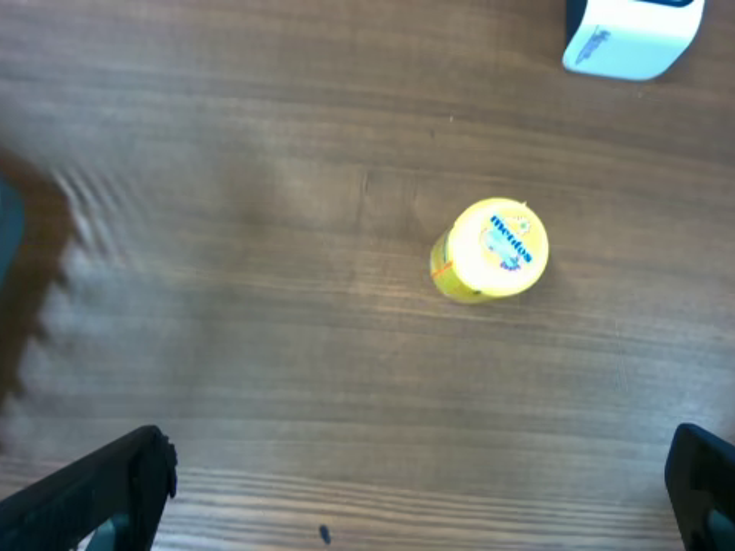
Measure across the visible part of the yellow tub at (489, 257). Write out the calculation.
Physical span ≈ 5.5 cm
Opposite edges: (478, 202), (497, 297)
Span in pixels = √((497 − 478)² + (297 − 202)²) = 97 px
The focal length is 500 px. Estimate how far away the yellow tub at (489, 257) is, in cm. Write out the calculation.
Depth = focal length × physical span ÷ span in pixels = 500 × 5.5 ÷ 97 = 28.4 cm
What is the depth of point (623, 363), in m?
0.38
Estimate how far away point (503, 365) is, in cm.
36.7
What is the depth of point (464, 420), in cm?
35.7
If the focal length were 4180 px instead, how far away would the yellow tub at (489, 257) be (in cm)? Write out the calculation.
Depth = focal length × physical span ÷ span in pixels = 4180 × 5.5 ÷ 97 = 237.0 cm
